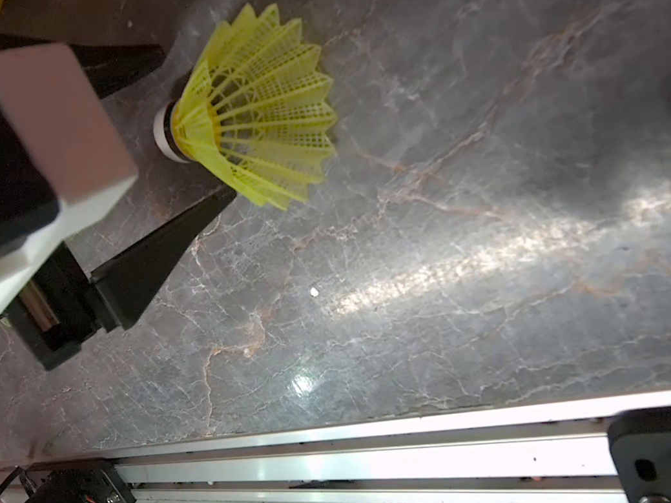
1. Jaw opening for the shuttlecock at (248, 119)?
roughly 6.3 cm
